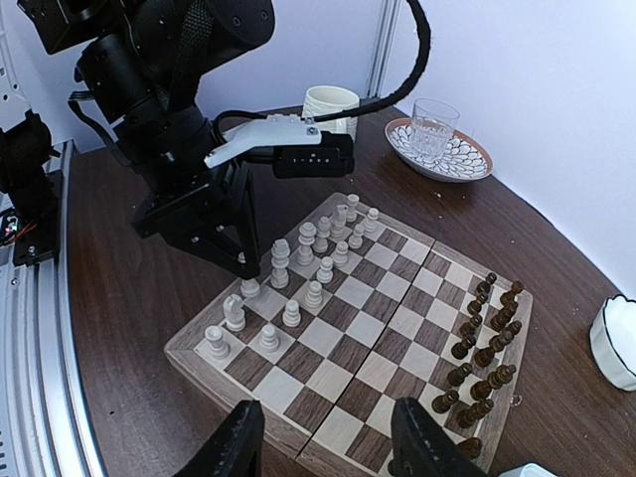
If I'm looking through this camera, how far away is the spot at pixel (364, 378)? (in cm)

I'd say 26.1 cm.

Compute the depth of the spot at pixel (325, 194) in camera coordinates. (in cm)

I'd estimate 47.3 cm.

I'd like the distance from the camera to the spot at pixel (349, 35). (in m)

Somewhere near 0.691 m.

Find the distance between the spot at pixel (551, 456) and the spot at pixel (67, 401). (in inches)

18.2 in or so.

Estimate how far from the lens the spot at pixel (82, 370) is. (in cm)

Depth: 24.3 cm.

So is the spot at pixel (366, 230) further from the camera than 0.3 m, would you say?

yes

